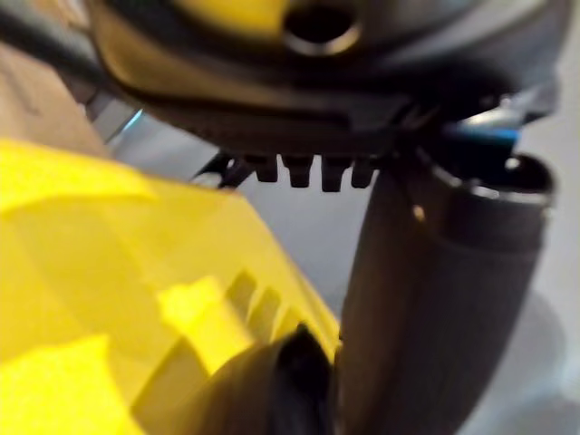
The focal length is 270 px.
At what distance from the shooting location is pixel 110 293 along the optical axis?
0.404 ft

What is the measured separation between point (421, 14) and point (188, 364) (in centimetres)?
15.4

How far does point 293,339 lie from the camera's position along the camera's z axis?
161mm

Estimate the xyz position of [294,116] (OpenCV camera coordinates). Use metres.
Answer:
(-0.001, -0.022, 0.050)

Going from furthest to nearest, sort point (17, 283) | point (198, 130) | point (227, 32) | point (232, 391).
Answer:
point (232, 391)
point (17, 283)
point (198, 130)
point (227, 32)

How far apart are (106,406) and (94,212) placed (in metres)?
0.086

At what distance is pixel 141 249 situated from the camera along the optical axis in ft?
0.471

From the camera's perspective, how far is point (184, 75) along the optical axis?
0.162 feet

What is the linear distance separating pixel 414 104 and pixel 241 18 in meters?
0.033

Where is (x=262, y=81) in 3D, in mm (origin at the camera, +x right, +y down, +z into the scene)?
(-7, -27, 48)

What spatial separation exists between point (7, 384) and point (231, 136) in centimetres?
10.4

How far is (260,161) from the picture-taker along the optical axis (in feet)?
0.333

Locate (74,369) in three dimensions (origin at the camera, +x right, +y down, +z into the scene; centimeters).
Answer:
(-8.1, 4.8, 9.7)

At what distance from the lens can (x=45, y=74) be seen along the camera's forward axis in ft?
0.676

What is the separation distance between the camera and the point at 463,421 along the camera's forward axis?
5.8 centimetres

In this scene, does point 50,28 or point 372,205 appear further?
point 50,28

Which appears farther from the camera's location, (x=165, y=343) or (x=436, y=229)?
(x=165, y=343)

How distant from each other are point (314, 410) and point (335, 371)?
0.228 ft

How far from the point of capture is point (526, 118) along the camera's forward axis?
0.048 m

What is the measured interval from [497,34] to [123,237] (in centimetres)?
15.7

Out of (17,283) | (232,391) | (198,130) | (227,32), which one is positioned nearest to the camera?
(227,32)

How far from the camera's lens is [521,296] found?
0.049 metres

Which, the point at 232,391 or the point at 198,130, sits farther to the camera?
the point at 232,391
